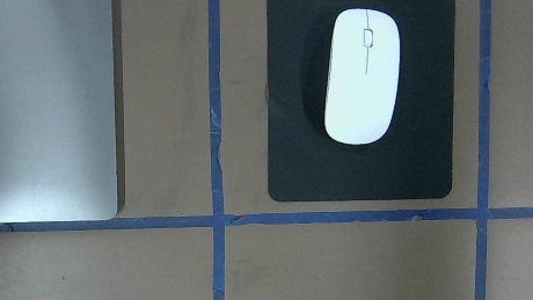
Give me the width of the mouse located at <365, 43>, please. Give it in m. 0.060
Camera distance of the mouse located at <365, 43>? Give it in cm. 44.4
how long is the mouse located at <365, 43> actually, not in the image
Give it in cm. 11.1
